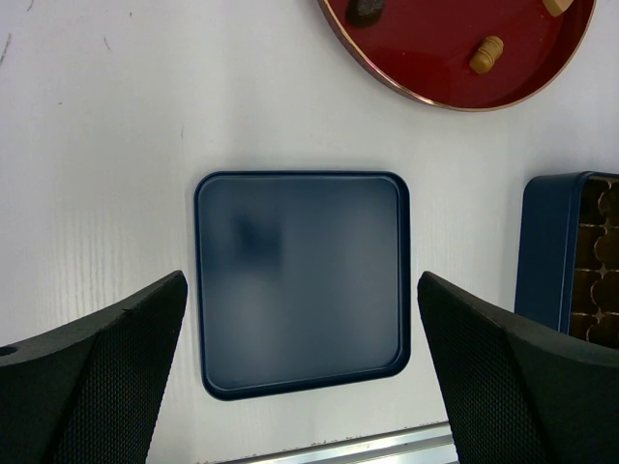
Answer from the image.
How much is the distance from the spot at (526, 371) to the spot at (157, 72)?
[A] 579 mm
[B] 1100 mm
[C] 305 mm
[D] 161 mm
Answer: C
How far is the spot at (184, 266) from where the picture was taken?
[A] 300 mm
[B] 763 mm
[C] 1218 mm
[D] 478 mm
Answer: A
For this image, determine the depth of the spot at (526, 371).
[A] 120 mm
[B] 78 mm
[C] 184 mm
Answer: B
